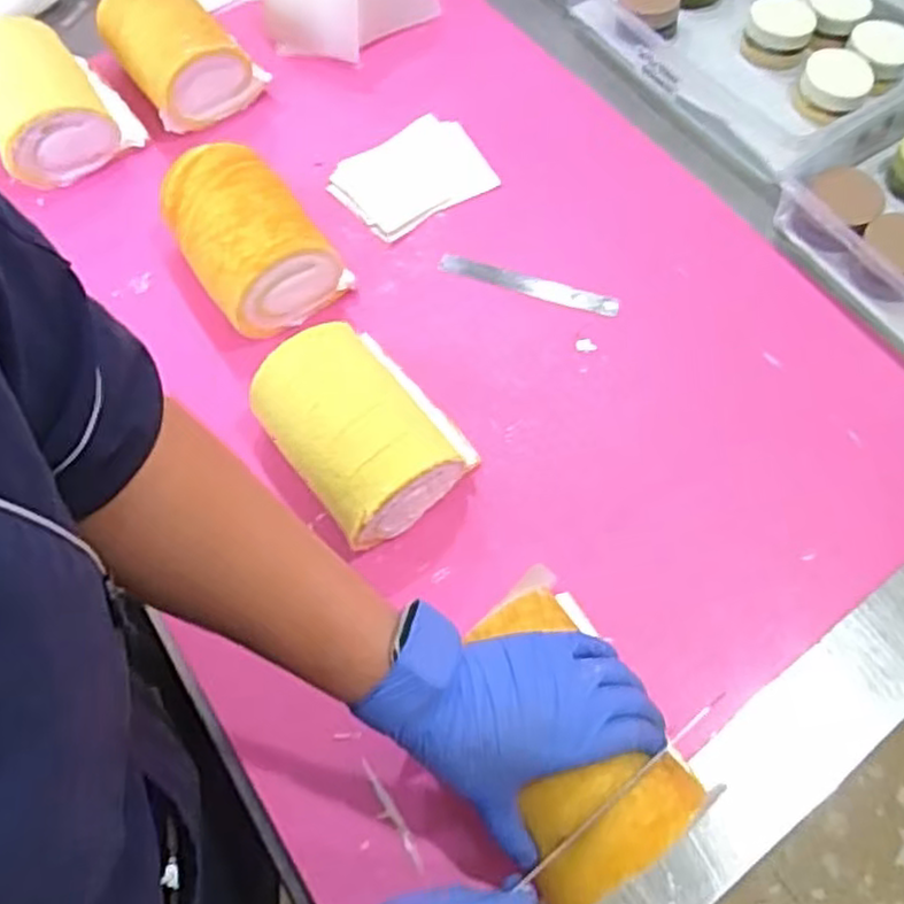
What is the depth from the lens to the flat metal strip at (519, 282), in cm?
72.9
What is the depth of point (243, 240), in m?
0.641
